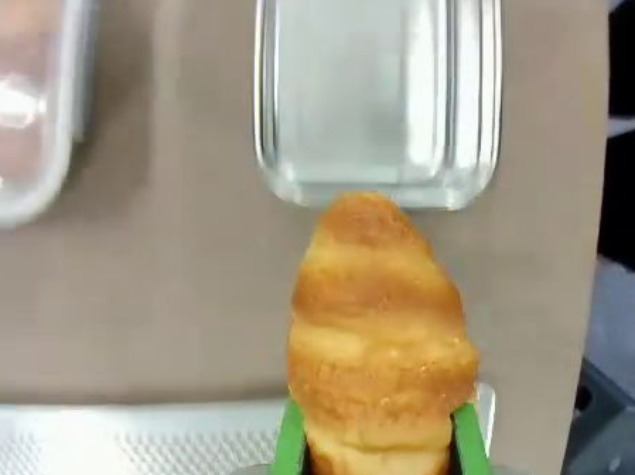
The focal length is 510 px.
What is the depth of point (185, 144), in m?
0.27
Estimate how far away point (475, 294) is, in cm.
34.2
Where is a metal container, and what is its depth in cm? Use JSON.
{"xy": [379, 34], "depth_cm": 28.7}
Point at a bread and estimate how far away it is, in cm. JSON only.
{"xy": [382, 358], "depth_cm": 11.8}
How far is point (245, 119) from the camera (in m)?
0.28
